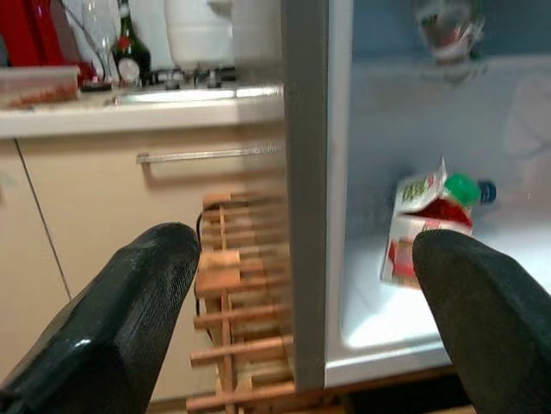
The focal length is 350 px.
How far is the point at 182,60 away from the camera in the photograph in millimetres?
877

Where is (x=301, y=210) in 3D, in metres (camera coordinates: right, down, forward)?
(0.014, 0.002, 0.205)

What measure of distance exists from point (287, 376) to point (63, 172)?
528 mm

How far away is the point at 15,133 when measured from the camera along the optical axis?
55.2 cm

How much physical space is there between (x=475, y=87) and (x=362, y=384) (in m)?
0.34

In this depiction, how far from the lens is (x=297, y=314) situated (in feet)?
0.77

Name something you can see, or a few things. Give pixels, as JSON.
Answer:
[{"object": "carton", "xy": [423, 225]}]

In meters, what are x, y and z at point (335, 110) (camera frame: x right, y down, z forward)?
(0.030, -0.051, 0.186)

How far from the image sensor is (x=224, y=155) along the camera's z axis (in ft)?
2.06

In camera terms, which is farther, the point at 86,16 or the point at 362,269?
the point at 86,16

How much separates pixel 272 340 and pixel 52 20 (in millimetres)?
977

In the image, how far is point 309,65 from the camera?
6.84 inches

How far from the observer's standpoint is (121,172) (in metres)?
0.61

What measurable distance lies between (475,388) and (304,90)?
14.6 cm

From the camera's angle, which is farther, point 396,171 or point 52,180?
point 52,180

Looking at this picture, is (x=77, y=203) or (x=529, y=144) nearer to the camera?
(x=529, y=144)

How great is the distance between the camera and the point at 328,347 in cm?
25.4

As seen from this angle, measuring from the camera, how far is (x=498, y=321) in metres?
0.07
